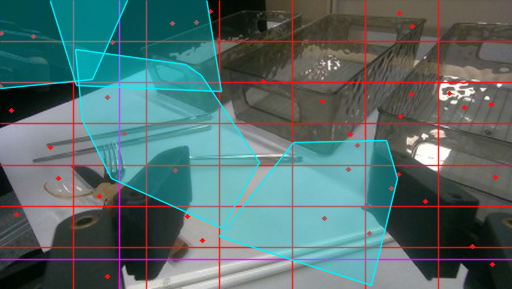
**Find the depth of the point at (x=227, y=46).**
0.565m

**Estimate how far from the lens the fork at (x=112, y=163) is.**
0.319m

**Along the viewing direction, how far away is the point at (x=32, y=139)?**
0.392m

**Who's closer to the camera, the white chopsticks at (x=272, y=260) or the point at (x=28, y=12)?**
The white chopsticks at (x=272, y=260)

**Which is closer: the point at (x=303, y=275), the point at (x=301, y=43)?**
The point at (x=303, y=275)

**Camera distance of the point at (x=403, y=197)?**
0.080m

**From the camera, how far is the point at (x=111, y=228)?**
0.062m

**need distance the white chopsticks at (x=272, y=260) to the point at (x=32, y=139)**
0.410m

